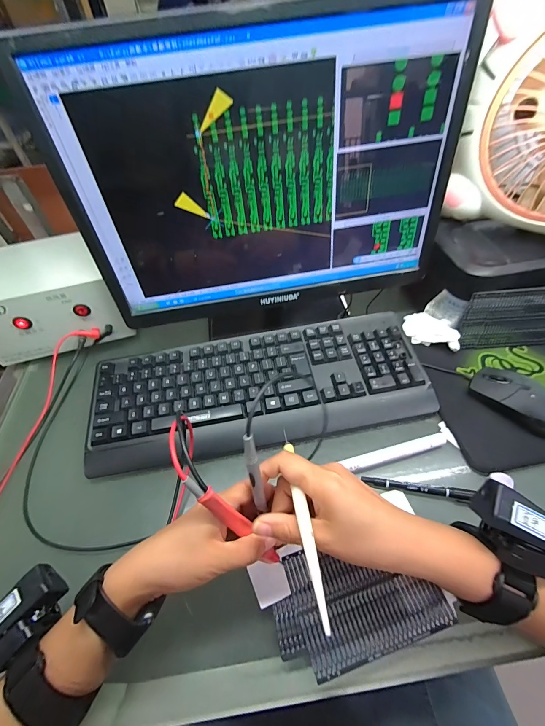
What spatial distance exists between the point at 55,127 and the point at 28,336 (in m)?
0.289

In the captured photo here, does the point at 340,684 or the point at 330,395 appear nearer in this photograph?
the point at 340,684

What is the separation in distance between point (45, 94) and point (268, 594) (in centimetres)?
49.9

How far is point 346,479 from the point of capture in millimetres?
248

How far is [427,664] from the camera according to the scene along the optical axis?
270 mm

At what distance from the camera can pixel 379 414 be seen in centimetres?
40.1

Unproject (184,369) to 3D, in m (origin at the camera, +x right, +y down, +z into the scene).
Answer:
(-0.120, 0.008, 0.432)

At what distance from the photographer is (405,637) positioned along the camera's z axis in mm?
264

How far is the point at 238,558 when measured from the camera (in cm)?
25.7

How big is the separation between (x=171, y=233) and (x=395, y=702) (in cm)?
81.5

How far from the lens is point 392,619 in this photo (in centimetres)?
27.2

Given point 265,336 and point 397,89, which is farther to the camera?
point 265,336

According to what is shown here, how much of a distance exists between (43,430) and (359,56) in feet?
1.831

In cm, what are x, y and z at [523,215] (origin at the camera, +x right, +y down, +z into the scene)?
(31.8, -18.7, 40.0)

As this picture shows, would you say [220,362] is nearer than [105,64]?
No

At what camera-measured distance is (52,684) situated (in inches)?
8.61

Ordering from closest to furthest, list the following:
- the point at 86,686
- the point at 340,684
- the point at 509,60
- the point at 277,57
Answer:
the point at 86,686, the point at 340,684, the point at 277,57, the point at 509,60

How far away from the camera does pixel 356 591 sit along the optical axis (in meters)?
0.287

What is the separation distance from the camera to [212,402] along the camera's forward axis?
1.319ft

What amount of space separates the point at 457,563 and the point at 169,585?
0.213 meters

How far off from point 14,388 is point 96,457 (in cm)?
20.9

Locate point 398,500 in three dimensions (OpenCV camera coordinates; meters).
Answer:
(0.136, 0.149, 0.342)

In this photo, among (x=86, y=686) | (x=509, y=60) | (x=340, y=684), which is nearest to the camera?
(x=86, y=686)
